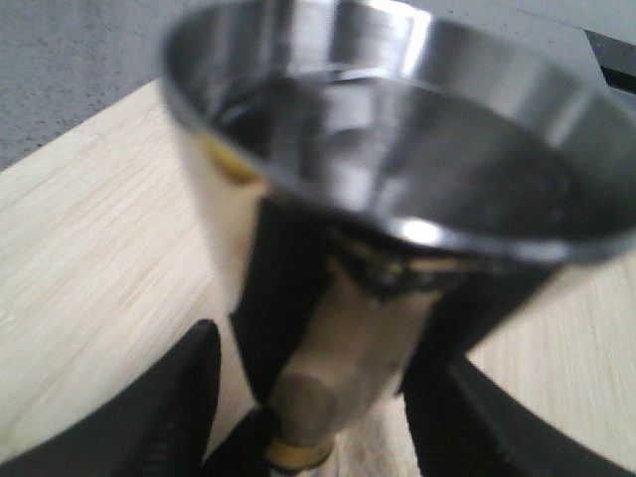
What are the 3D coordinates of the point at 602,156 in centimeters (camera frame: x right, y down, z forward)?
(8.5, -1.9, 14.8)

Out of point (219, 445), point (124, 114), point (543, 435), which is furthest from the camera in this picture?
point (124, 114)

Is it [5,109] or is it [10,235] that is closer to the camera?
[10,235]

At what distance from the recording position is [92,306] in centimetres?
15.7

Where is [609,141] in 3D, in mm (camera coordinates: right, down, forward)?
(89, -24, 151)

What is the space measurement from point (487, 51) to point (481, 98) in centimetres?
2.1

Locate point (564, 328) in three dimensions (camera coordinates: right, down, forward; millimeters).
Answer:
(96, 43, 193)

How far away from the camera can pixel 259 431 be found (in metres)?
0.117

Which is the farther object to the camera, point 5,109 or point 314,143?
point 5,109

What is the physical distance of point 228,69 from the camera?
14.6cm

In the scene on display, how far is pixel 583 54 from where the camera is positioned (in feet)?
1.898

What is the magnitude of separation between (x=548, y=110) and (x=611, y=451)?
110 millimetres

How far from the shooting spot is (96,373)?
0.140 m

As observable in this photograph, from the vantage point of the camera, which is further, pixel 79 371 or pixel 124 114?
pixel 124 114

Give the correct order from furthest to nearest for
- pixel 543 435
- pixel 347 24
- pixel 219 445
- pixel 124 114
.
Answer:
pixel 124 114 > pixel 347 24 > pixel 219 445 > pixel 543 435

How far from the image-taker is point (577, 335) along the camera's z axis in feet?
0.629

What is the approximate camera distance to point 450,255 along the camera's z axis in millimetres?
81

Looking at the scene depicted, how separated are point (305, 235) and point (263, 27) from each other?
9.6 cm

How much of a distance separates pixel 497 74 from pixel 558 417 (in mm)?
115

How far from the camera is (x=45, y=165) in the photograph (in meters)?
0.203

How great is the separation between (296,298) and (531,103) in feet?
0.391

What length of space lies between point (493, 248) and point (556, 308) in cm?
13.4

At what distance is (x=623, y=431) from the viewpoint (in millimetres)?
162
